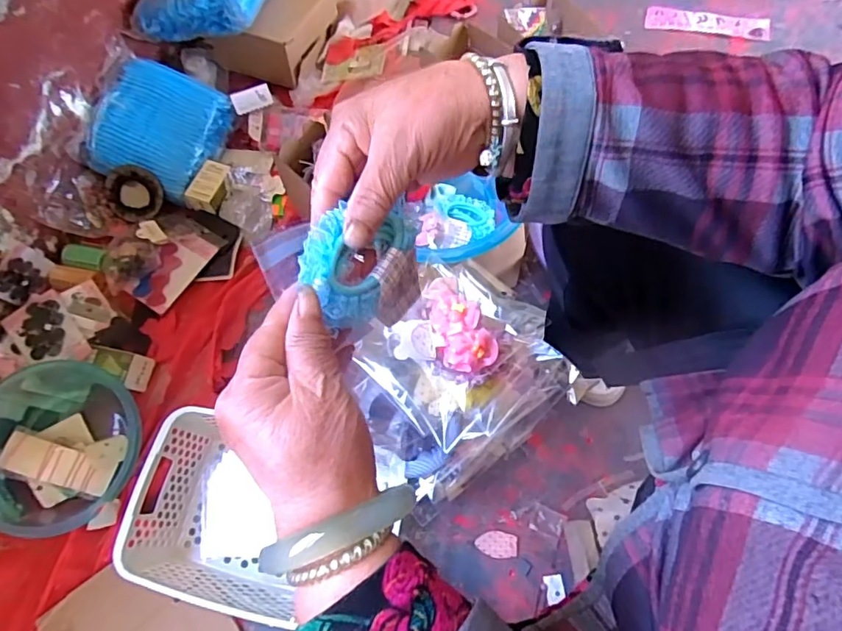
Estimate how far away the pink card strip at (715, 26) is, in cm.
105.2
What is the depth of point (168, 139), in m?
0.882
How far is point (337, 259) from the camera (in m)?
0.287
